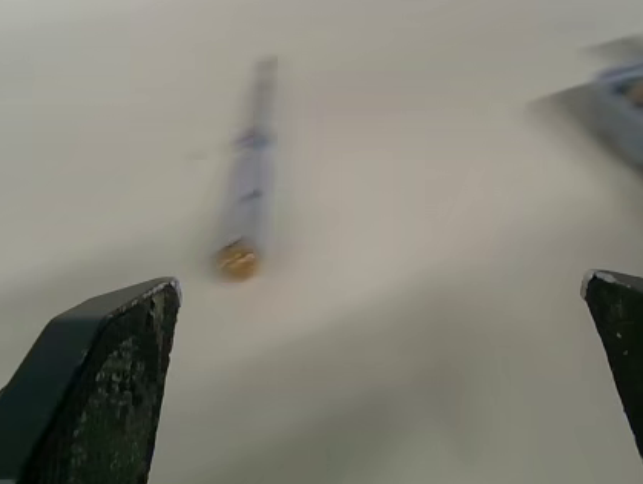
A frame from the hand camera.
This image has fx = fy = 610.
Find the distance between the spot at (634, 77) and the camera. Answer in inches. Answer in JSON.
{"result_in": 10}
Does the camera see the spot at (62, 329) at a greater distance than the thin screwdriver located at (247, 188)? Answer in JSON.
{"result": false}
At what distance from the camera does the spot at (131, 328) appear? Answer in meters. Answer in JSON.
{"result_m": 0.08}
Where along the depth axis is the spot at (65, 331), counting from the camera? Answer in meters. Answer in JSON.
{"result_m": 0.07}
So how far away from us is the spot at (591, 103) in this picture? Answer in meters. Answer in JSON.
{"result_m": 0.26}
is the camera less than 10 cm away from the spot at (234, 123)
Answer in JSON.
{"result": false}
